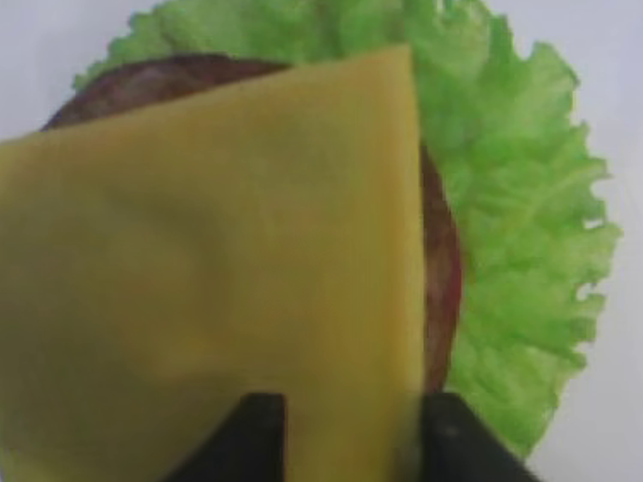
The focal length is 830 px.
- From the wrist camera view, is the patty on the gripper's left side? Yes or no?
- Yes
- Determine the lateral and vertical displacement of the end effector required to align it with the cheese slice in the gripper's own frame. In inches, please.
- 1.1 in left and 1.0 in up should do it.
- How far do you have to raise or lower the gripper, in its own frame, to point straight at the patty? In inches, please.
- Around 1.8 in up, I think.
